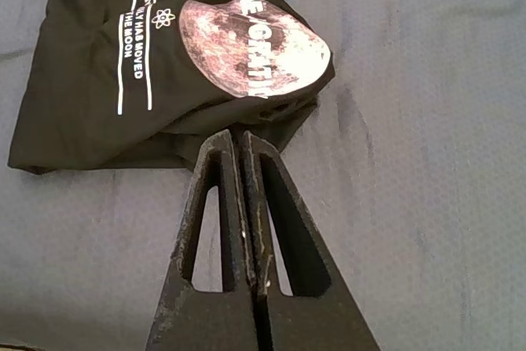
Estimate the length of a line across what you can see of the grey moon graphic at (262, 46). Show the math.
Real span ≈ 12.4 cm
Endpoints: (185, 46), (327, 46)
Apparent span = 327 - 185 = 142 px
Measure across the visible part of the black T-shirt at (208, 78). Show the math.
Real span ≈ 25.3 cm
Endpoints: (33, 59), (317, 91)
Apparent span = sqrt((317 - 33)^2 + (91 - 59)^2) = 286 px
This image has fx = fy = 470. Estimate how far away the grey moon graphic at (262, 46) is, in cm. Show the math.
Distance from the camera = focal length * real span / apparent span = 470 * 12.4 / 142 = 41.0 cm
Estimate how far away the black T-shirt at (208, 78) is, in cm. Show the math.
Distance from the camera = focal length * real span / apparent span = 470 * 25.3 / 286 = 41.6 cm
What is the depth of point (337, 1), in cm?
49.9
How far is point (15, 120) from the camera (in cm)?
42.7
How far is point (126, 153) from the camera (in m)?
0.390
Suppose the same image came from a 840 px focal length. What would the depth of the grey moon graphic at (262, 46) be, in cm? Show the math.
Distance from the camera = focal length * real span / apparent span = 840 * 12.4 / 142 = 73.4 cm
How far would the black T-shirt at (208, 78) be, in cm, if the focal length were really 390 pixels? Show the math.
Distance from the camera = focal length * real span / apparent span = 390 * 25.3 / 286 = 34.5 cm
